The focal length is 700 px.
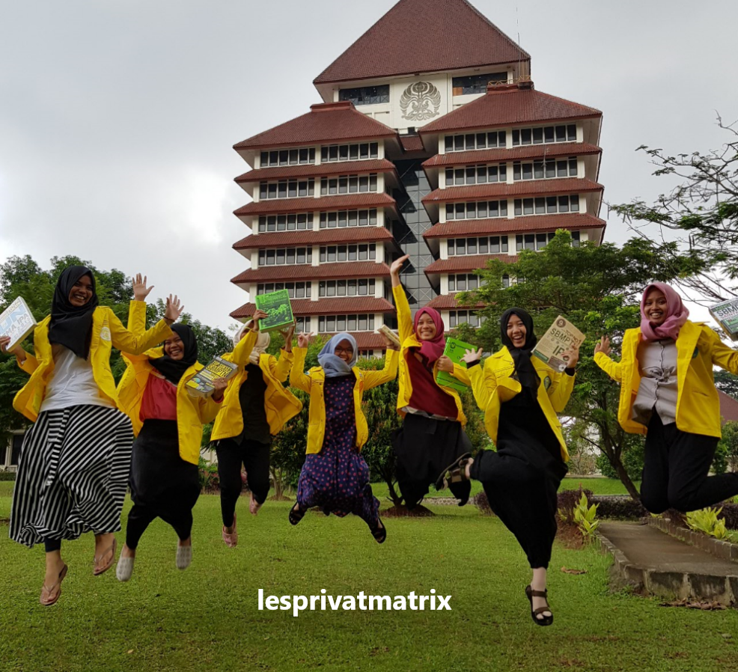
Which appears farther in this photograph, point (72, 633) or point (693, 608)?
point (693, 608)

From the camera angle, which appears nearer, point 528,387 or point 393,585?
point 528,387

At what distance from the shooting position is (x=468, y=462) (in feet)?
21.2

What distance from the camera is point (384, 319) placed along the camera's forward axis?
158ft

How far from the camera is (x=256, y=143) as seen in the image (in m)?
50.6

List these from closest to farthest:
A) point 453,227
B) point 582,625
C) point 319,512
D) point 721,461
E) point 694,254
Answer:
point 582,625
point 694,254
point 319,512
point 721,461
point 453,227

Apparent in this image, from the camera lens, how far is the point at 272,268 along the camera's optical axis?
48.6 meters

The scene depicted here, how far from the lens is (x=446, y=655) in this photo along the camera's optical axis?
7352 mm

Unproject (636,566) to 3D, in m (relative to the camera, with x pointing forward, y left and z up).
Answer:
(10.46, -3.99, -3.45)

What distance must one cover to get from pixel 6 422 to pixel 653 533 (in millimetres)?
16058

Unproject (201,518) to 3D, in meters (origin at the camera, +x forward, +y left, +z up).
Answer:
(17.44, 4.16, -4.54)

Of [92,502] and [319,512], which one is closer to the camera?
[92,502]

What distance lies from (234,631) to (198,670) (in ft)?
3.73

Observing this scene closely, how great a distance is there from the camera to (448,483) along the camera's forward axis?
670 cm

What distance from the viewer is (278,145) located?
165 ft

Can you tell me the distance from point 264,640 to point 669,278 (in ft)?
42.0

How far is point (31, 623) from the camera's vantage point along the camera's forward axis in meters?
7.97

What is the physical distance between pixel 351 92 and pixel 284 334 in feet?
176

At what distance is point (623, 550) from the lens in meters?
13.4

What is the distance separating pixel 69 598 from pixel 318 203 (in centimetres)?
4134

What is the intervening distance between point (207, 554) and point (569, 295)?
47.2 feet

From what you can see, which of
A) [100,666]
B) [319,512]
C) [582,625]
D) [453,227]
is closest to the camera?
[100,666]

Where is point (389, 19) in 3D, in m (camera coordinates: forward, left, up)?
(60.09, -1.77, 27.18)
